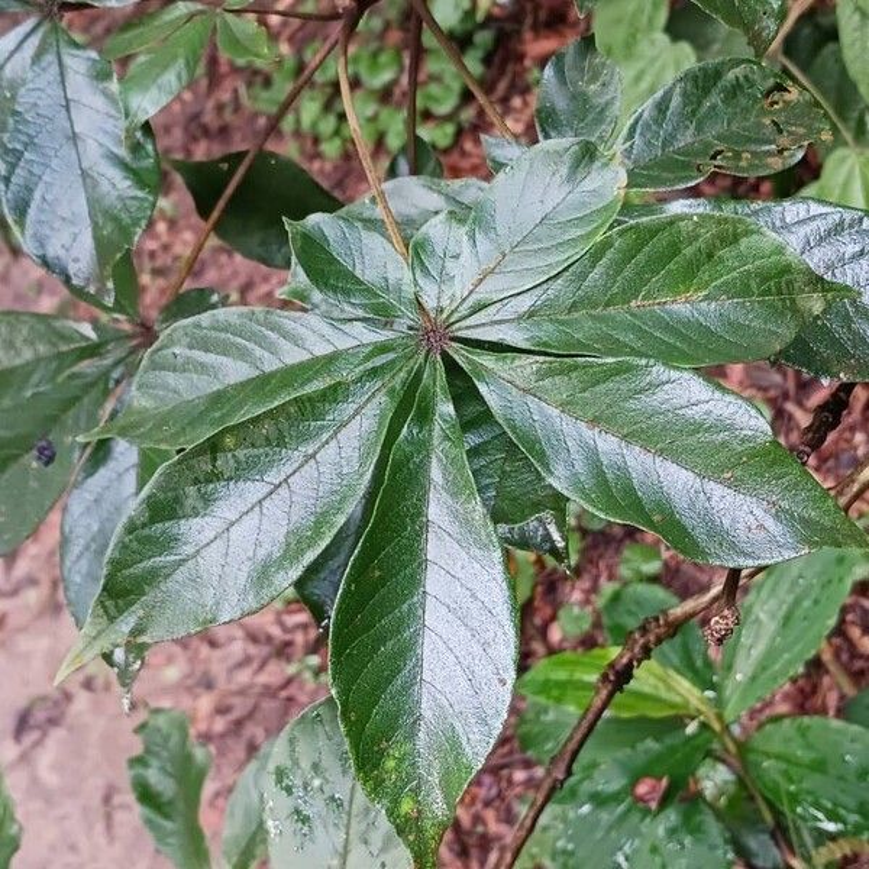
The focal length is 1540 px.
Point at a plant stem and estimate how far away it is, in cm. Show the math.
Position in the image: (251, 158)
Edge pixels: (167, 300), (338, 28)
Span in pixels = sqrt((338 - 167)**2 + (300 - 28)**2) = 321 px
Physical span ~ 13.8 cm
Distance = focal length * physical span / span in pixels = 1540 * 13.8 / 321 = 66.2 cm
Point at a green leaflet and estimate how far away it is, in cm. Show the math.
Position in the image: (426, 629)
Edge pixels: (417, 859), (435, 359)
Span in pixels = sqrt((435 - 417)**2 + (859 - 359)**2) = 500 px
Physical span ~ 15.1 cm
Distance = focal length * physical span / span in pixels = 1540 * 15.1 / 500 = 46.5 cm
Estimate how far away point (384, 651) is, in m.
0.465
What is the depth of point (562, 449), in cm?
46.4
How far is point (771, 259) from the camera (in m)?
0.461
